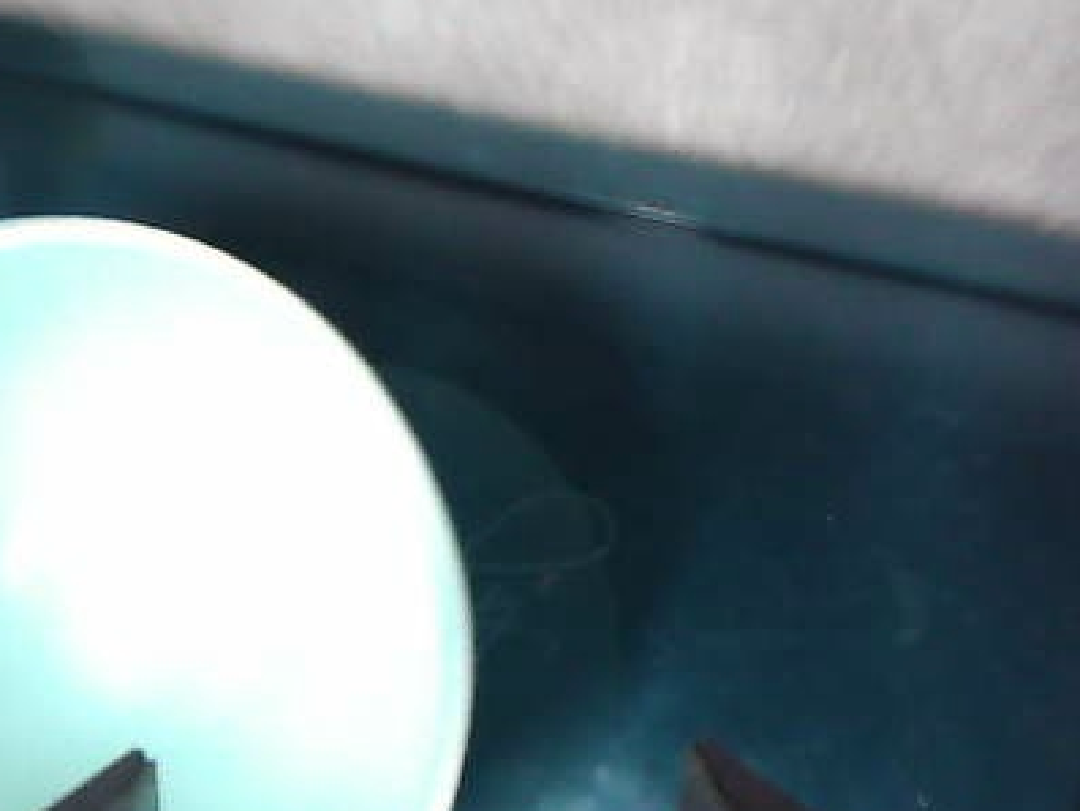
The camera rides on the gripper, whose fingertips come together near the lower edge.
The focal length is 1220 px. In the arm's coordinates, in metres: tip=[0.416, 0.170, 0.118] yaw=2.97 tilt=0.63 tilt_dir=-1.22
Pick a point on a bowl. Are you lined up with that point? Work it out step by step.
Bowl: pixel (50, 662)
Going straight down, the gripper lands at: (581, 755)
Error right in the picture ≈ -0.092 m
Error up in the picture ≈ 0.014 m
Picture right, in the arm's axes = (cos(yaw), sin(yaw)) = (cos(2.97), sin(2.97)) = (-0.985, 0.171)
Picture up, in the arm's axes = (-sin(yaw), cos(yaw)) = (-0.171, -0.985)
Move = error right * picture right + error up * picture up = -0.092 * (-0.985, 0.171) + 0.014 * (-0.171, -0.985) = (0.088, -0.030) m
New position = tip + move = (0.416, 0.170) + (0.088, -0.030) = (0.504, 0.140) m
Length of the move = sqrt(0.088^2 + (-0.030)^2) = 0.093 m
Lined up (within 0.02 m)? 0.093 >= 0.02, so no
